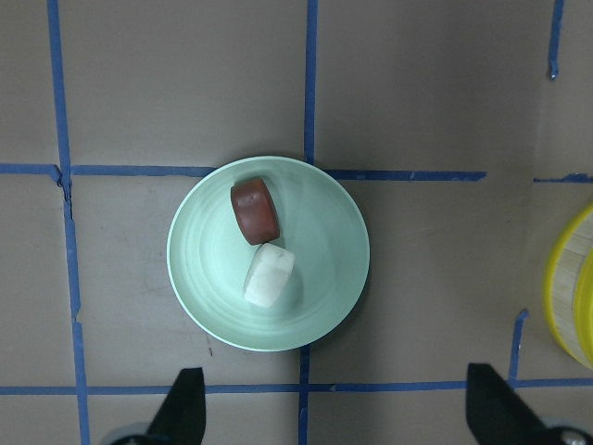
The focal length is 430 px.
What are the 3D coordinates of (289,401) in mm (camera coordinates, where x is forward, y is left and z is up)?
(485, 11, -201)

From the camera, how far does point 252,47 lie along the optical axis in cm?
41.2

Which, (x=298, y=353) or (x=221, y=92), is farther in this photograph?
(x=298, y=353)

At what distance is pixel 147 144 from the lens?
0.423 metres

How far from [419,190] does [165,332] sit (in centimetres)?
30.8

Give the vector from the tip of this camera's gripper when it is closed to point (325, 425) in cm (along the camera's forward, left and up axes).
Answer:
(33.3, -1.8, -17.4)

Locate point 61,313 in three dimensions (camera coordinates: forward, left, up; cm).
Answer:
(44.9, 24.8, -9.4)

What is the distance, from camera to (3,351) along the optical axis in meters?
0.453

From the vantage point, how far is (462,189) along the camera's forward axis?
45.1 cm

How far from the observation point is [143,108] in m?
0.416

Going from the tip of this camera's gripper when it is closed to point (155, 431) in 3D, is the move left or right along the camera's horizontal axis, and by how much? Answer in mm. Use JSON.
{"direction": "left", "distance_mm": 50}

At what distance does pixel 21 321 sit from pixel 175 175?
22.5 centimetres

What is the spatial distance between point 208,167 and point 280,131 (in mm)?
81

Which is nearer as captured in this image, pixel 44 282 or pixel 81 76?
pixel 81 76

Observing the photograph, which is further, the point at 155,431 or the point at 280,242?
the point at 280,242

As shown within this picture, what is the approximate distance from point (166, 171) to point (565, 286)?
425mm

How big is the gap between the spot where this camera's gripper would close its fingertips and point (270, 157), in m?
0.275

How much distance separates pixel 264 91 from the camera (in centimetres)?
42.0

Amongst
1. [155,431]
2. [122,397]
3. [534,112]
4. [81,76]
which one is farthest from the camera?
[122,397]

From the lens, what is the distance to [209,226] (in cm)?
43.7

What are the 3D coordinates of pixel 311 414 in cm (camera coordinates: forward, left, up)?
(49.0, -1.5, -21.7)

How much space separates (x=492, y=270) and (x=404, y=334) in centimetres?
11.9

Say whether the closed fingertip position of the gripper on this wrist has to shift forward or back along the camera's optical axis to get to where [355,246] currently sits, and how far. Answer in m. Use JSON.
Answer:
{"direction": "forward", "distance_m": 0.277}

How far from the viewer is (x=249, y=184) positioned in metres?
0.404

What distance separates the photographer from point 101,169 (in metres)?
0.424

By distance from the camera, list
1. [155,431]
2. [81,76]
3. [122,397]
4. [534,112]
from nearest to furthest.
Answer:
[155,431] < [81,76] < [534,112] < [122,397]

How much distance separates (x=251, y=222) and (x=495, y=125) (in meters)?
0.268
